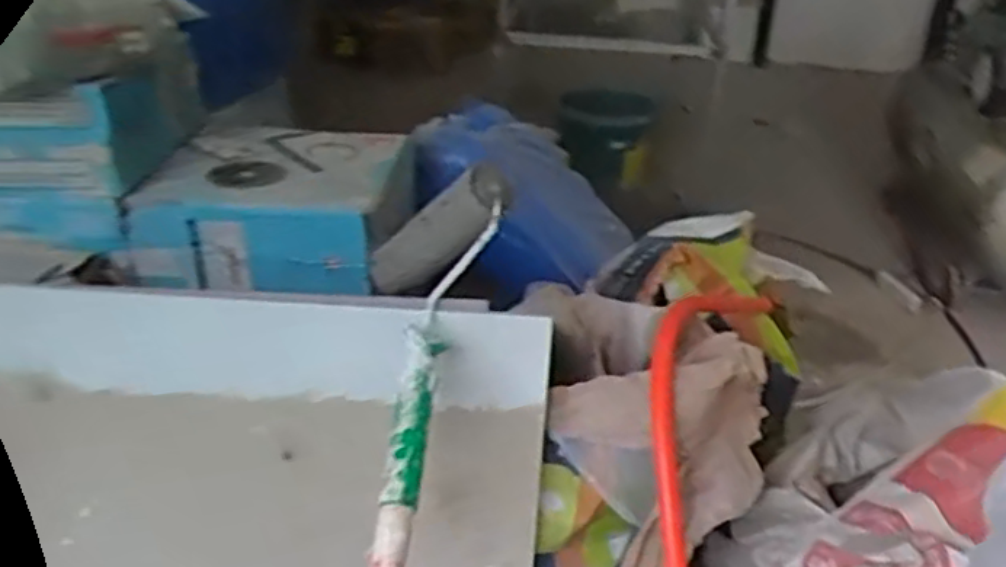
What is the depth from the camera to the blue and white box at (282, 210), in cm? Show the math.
Edge pixels: (125, 199), (413, 213)
True span parallel to the image plane ≈ 40.9 cm
Span in pixels = √((413 − 125)² + (213 − 199)²) = 288 px
Focal length ≈ 860 px
Depth = focal length × true span ÷ span in pixels = 860 × 40.9 ÷ 288 = 122.1 cm
